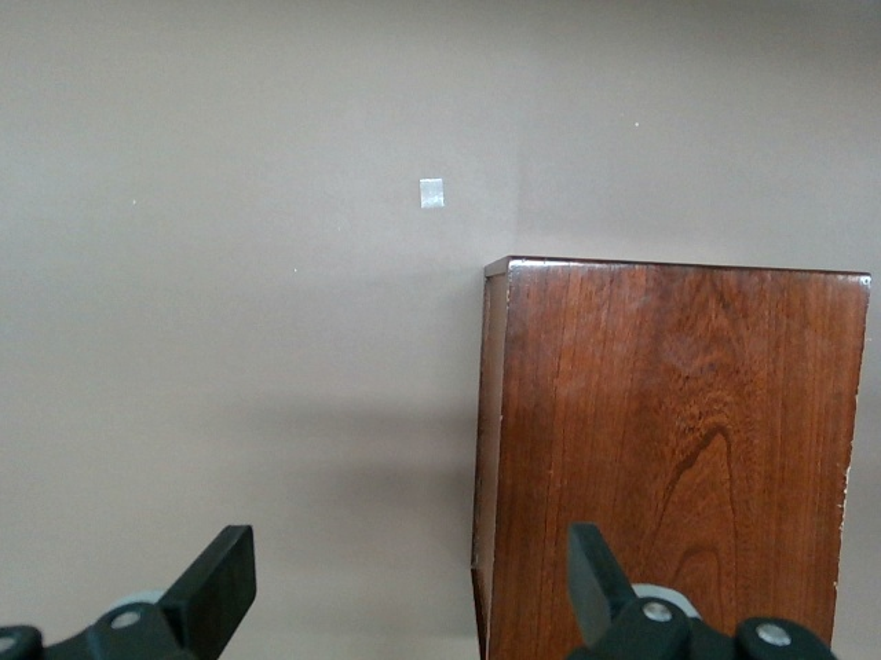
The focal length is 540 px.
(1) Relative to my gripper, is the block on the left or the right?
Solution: right
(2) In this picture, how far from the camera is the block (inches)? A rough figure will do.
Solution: 15
